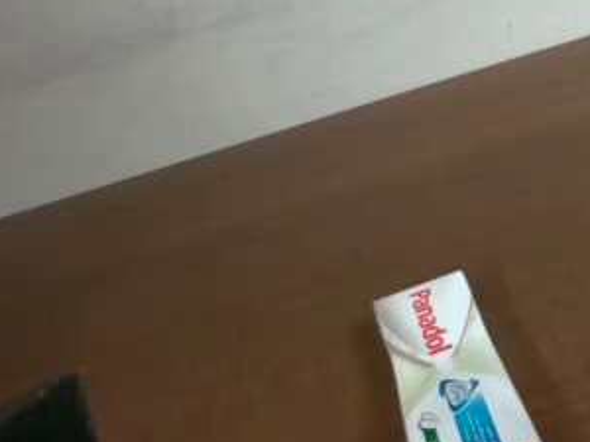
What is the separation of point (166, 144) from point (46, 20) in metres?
0.151

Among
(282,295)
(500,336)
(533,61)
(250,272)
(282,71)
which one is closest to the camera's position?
(500,336)

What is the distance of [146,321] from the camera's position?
0.460 m

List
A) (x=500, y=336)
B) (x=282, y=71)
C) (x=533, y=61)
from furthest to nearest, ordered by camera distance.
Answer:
(x=282, y=71) > (x=533, y=61) > (x=500, y=336)

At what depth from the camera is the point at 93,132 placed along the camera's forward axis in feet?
2.158

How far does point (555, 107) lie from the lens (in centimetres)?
48.6

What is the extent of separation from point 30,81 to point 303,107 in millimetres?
252

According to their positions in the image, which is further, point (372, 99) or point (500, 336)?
point (372, 99)

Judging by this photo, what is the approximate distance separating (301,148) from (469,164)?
0.179 m

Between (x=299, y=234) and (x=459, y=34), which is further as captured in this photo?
(x=459, y=34)

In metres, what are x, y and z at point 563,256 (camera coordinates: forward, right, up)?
(0.349, 0.154, -0.021)

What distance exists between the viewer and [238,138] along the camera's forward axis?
653 millimetres

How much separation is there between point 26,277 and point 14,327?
0.068 meters

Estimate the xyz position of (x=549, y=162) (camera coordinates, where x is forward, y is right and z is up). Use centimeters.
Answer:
(42.9, 18.0, 4.1)

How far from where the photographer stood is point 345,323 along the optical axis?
0.380 m

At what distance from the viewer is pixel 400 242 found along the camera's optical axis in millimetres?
421

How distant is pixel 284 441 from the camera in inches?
12.93

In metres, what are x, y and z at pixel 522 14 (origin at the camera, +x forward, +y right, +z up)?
(0.566, 0.213, 0.195)

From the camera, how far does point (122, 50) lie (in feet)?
2.004

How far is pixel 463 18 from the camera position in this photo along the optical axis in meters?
0.571

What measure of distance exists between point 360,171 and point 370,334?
185mm

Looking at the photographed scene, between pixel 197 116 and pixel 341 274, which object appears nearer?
pixel 341 274

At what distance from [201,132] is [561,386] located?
455 mm
